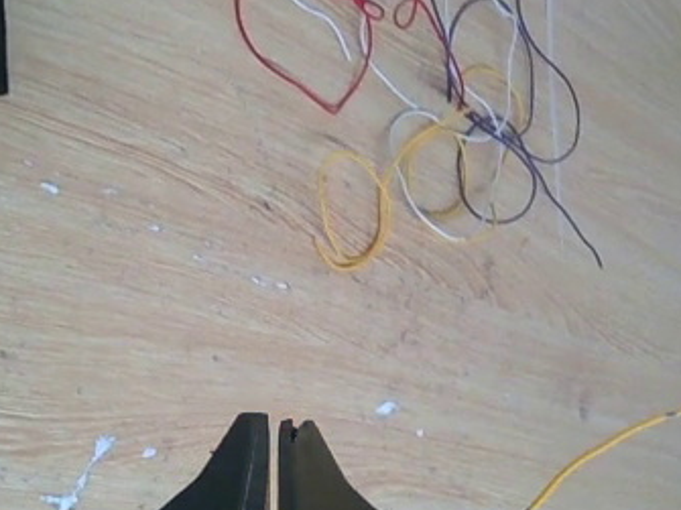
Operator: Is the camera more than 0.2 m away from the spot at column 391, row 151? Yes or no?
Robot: Yes
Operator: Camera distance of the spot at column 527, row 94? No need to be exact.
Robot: Around 57 cm
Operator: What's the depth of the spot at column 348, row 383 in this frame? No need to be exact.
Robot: Around 44 cm
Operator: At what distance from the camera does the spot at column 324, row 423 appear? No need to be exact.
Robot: Around 43 cm
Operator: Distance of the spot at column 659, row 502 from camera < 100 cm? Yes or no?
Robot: Yes
